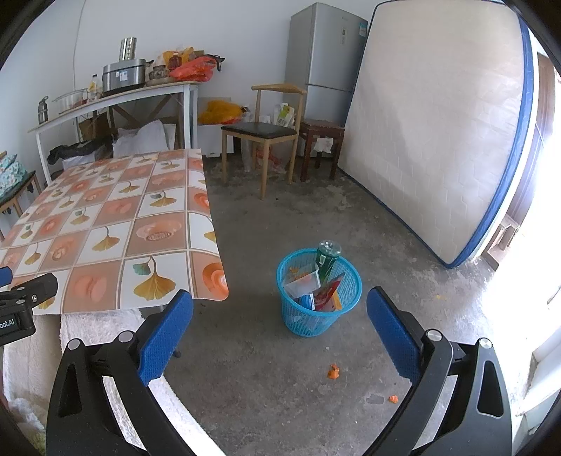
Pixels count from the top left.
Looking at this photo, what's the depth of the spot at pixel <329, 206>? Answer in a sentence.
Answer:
The distance from the camera to the spot at pixel <329, 206> is 136.9 centimeters.
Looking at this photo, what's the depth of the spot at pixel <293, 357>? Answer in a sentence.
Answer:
The distance from the camera to the spot at pixel <293, 357> is 60.7 centimeters.
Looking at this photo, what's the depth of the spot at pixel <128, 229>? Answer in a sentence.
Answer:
The distance from the camera to the spot at pixel <128, 229> is 31.2 centimeters.
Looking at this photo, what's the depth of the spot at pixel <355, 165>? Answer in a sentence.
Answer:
The distance from the camera to the spot at pixel <355, 165> is 170.7 centimeters.
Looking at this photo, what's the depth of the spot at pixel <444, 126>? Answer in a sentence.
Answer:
The distance from the camera to the spot at pixel <444, 126> is 86.9 centimeters.
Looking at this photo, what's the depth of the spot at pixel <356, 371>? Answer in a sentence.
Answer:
The distance from the camera to the spot at pixel <356, 371> is 56.5 centimeters.
